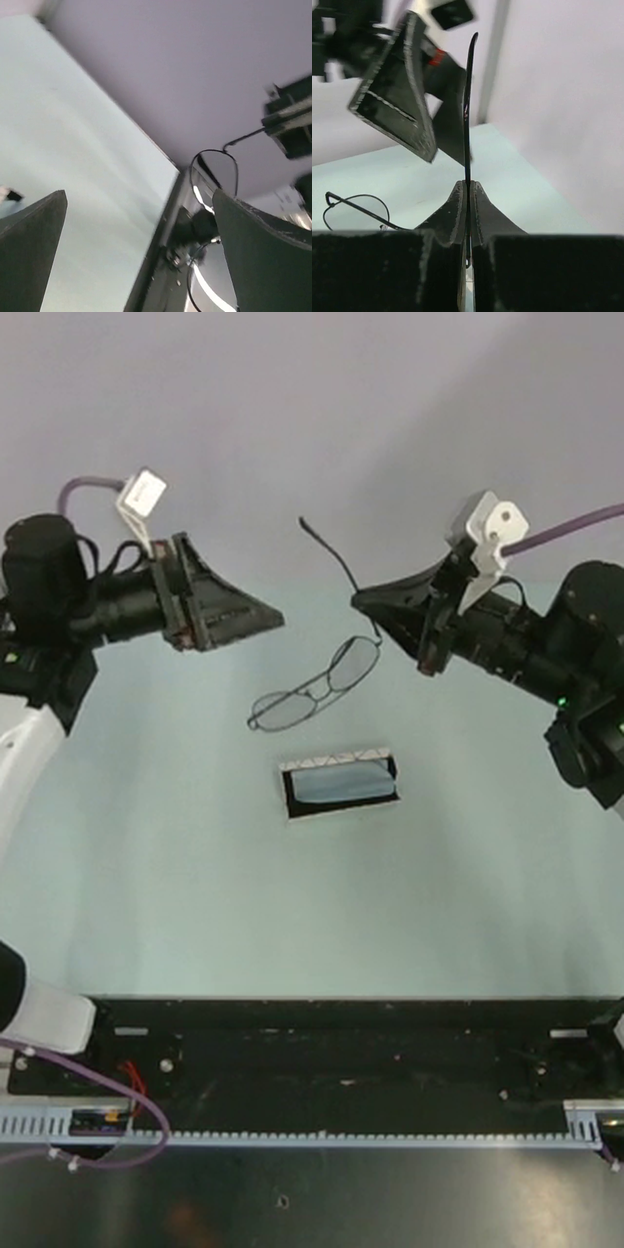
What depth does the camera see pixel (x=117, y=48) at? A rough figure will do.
0.81 m.

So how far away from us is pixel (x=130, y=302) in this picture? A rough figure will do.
0.55 m.

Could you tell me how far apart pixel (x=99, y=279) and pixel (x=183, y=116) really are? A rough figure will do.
0.57 m.

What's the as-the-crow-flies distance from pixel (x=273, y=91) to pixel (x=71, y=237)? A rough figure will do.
0.45 m.

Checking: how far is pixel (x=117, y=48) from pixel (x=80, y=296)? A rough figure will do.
0.70 m.

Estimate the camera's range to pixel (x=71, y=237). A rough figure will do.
0.52 m.

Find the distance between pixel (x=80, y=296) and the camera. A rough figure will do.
0.47 m.

